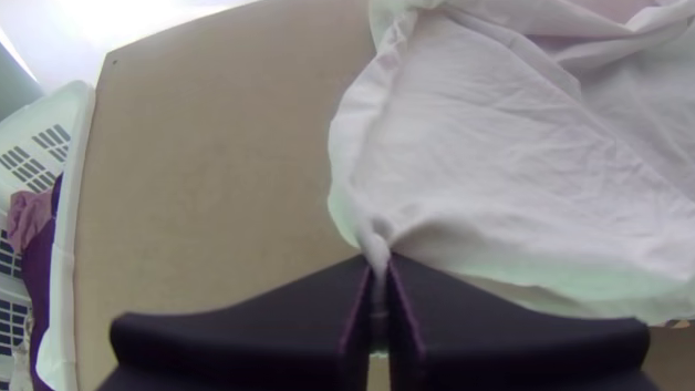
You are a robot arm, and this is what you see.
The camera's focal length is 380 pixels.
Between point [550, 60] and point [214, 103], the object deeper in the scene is point [214, 103].
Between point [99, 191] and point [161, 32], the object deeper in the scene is point [161, 32].
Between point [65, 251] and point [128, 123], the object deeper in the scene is point [128, 123].
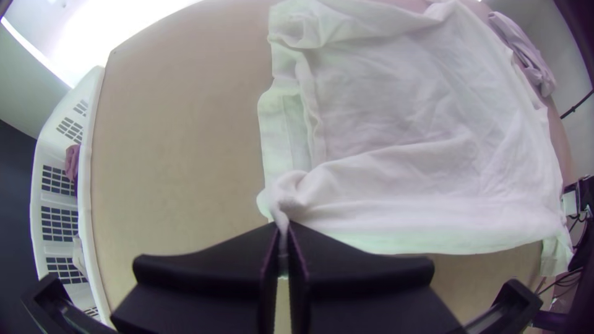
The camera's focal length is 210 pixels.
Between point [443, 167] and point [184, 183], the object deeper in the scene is point [184, 183].
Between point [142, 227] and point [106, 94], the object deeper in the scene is point [106, 94].
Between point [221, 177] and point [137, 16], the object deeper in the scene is point [137, 16].
